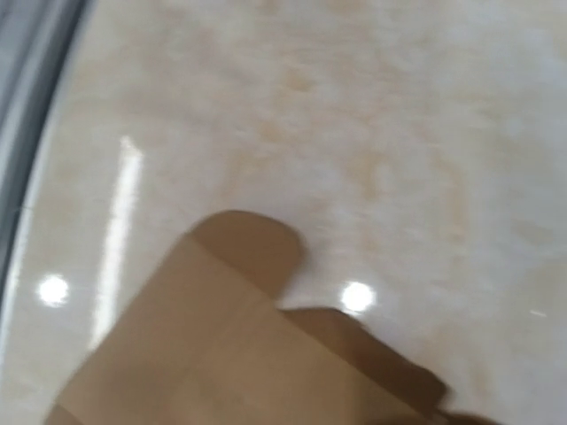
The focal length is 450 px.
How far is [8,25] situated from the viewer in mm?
269

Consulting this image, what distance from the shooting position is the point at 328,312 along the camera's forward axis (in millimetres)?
224

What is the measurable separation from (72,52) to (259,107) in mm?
127

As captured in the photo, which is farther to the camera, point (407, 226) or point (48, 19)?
point (48, 19)

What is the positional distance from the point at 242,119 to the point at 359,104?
6.9cm

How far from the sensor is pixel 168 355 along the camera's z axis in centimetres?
21.5

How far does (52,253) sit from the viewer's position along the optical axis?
0.227 m

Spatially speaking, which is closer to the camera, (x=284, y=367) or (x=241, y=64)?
(x=284, y=367)

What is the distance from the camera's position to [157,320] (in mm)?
219

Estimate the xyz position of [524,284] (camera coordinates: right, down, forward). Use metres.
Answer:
(0.136, 0.040, 0.232)

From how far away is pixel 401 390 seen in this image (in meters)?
0.214

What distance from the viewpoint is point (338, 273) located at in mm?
230

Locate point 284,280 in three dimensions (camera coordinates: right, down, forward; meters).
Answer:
(0.003, 0.034, 0.228)

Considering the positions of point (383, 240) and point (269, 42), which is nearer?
point (383, 240)

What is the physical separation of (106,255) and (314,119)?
0.448ft

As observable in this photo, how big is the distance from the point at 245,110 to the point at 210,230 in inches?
2.87

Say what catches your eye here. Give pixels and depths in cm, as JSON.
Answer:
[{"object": "box", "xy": [204, 354], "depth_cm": 21.6}]

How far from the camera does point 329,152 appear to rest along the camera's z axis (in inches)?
9.80
